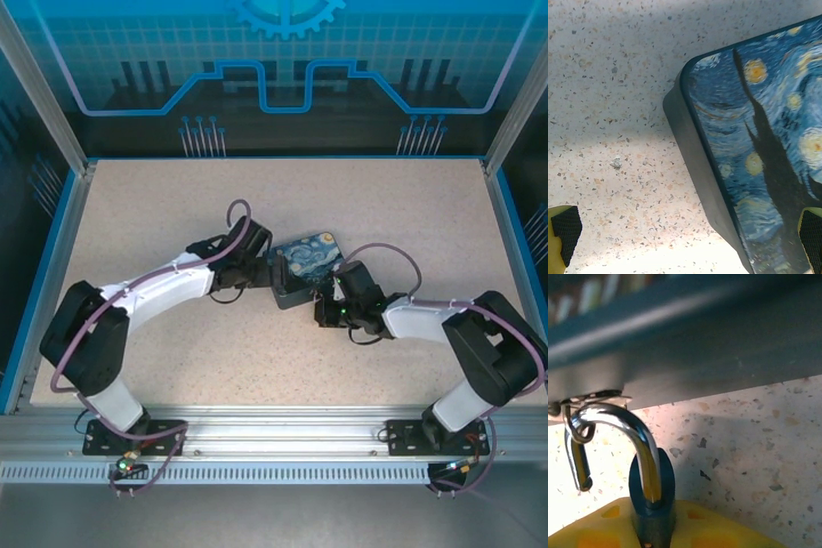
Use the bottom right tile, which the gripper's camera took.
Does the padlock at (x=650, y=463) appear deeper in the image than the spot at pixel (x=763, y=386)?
No.
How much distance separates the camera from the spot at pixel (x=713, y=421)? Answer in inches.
3.7 in.
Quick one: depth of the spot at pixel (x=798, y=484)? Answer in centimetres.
8.6 cm.
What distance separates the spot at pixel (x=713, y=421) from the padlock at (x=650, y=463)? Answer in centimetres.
3.3 cm.
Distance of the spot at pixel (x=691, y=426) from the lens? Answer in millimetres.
97 mm.
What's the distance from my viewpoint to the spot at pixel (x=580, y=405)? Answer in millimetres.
68 mm.
